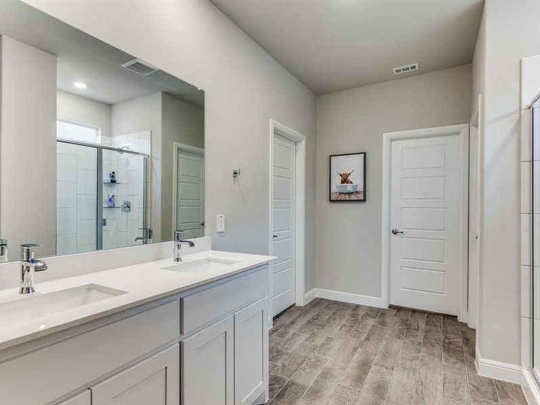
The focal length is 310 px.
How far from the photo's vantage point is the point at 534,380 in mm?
1957

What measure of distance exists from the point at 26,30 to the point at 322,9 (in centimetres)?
195

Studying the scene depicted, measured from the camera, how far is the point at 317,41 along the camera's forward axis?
111 inches

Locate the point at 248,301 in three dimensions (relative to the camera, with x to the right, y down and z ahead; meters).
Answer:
(-0.12, 0.56, 1.72)

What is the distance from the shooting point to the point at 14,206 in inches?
48.4

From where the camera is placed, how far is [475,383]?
2.15m

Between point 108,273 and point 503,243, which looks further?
point 503,243

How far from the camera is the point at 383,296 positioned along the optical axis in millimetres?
3641

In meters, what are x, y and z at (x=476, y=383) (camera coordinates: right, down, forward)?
(1.44, 1.26, 2.15)

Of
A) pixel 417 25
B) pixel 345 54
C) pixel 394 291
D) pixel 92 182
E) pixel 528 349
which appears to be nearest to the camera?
pixel 92 182

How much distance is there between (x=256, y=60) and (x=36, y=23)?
186cm

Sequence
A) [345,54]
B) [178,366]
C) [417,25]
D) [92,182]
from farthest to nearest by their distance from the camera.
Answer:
[345,54]
[417,25]
[92,182]
[178,366]

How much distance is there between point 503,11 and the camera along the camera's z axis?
2.17 meters

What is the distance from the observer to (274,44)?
2.87m

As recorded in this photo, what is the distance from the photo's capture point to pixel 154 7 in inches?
71.0

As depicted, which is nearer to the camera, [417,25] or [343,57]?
[417,25]

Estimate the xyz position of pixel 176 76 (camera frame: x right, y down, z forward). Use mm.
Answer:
(-603, -810, 1961)

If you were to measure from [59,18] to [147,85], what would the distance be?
1.65 feet

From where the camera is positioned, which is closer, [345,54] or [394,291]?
[345,54]

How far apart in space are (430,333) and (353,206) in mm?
1586

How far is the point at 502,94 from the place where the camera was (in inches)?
86.0

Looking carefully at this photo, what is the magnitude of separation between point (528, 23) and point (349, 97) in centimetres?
193

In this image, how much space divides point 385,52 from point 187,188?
237 centimetres
